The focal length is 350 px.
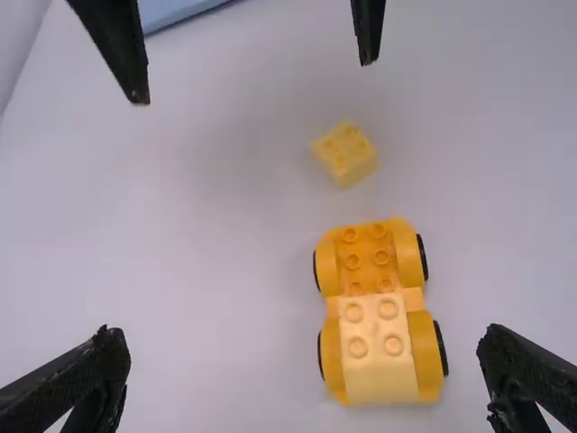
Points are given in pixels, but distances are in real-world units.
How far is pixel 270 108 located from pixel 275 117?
0.043 ft

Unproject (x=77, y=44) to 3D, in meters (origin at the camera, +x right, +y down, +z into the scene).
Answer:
(-0.295, -0.236, 0.469)

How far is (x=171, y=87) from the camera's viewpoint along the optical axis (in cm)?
36.1

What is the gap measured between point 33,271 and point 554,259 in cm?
38.7

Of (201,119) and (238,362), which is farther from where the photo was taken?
(201,119)

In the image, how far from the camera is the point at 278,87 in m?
0.312

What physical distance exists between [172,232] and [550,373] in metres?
0.254

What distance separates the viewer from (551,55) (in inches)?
9.54

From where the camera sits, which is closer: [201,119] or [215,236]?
[215,236]

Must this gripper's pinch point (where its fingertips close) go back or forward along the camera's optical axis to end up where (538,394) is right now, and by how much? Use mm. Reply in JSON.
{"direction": "back", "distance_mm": 22}

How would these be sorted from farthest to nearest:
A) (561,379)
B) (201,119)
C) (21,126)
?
(21,126)
(201,119)
(561,379)

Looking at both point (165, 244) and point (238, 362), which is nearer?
point (238, 362)

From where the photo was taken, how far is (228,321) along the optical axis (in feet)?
0.747

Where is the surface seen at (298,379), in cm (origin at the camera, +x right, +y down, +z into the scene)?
(0.1, 9.1, 19.9)

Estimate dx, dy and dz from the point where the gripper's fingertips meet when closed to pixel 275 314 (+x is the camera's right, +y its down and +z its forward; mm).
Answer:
(-14, 25, 126)

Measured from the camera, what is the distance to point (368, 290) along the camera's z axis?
190 millimetres

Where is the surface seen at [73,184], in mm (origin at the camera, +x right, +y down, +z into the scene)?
(-217, -35, 340)

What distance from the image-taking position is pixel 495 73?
0.820 feet

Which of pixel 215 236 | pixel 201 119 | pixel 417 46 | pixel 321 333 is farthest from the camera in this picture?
pixel 201 119

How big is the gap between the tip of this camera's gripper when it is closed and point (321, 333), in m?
0.087

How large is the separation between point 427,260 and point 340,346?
0.079 metres

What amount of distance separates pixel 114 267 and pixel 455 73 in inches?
11.86

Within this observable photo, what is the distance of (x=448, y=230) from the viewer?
211mm

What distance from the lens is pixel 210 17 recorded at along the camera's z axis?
0.398 meters

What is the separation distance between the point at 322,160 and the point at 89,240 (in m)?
0.212

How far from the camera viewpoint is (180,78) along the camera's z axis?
14.26 inches

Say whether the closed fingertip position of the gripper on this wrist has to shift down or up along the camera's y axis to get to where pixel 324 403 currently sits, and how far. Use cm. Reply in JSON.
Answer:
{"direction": "down", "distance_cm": 6.5}
